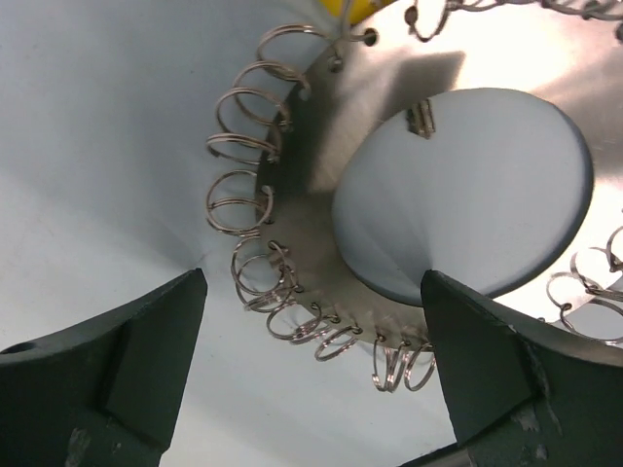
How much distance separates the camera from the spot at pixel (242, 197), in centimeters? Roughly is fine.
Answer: 14 centimeters.
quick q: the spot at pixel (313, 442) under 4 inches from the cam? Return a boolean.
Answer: False
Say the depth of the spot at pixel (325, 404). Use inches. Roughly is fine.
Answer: 8 inches.
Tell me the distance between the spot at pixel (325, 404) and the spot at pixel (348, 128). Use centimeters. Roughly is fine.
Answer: 15 centimeters.
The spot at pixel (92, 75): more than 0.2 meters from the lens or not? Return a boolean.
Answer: False
